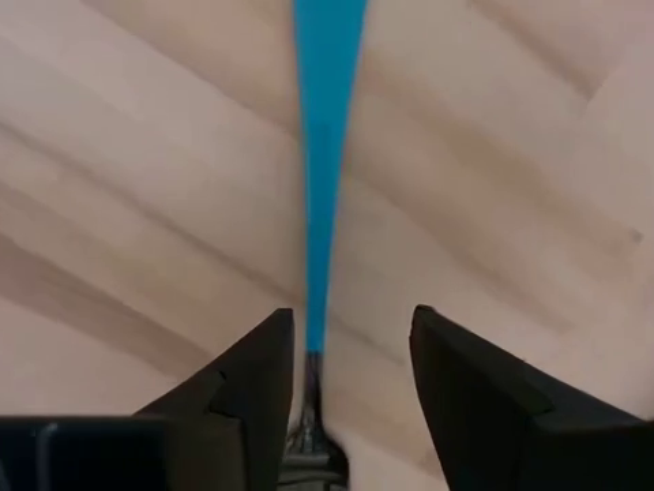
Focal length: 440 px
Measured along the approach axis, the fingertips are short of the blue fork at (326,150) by 0.02 metres.
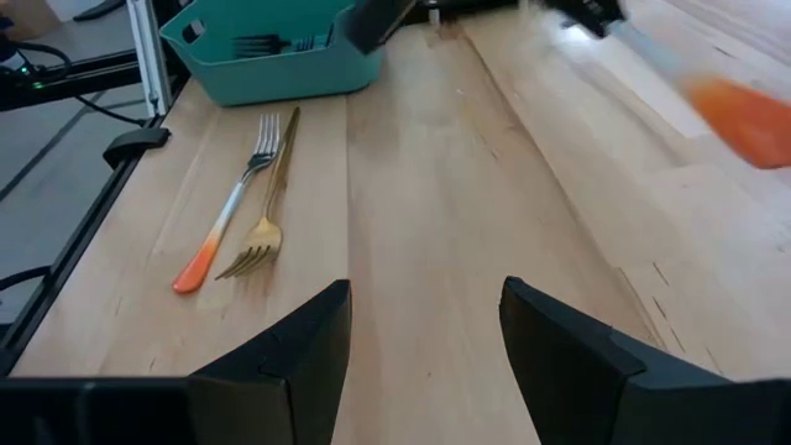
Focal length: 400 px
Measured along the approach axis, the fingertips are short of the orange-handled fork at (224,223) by 0.17 metres.
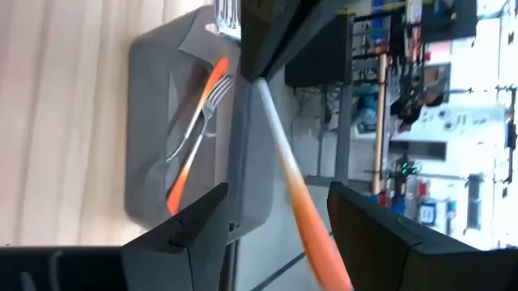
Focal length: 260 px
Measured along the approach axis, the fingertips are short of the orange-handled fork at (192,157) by 0.18 metres.
